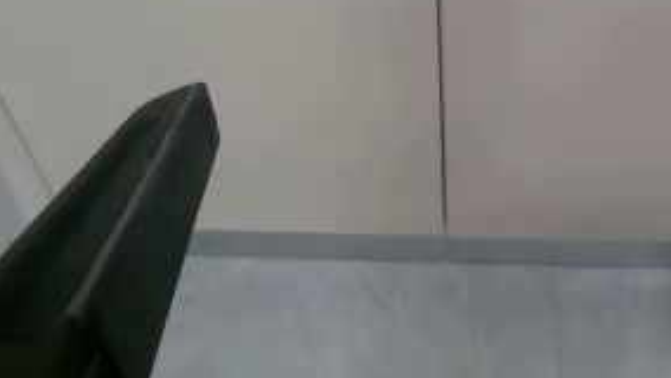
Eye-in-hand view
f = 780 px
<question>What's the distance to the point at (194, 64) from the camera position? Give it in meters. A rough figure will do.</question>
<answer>0.68 m</answer>
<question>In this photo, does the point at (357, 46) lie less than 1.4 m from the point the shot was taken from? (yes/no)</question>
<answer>yes</answer>
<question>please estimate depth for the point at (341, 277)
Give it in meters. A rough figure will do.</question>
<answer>0.96 m</answer>
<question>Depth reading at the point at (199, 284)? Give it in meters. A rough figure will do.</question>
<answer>0.98 m</answer>
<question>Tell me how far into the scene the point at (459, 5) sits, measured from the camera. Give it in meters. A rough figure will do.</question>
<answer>0.59 m</answer>
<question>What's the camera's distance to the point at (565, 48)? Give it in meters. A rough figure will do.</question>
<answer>0.61 m</answer>
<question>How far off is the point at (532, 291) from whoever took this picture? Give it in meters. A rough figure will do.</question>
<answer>0.90 m</answer>
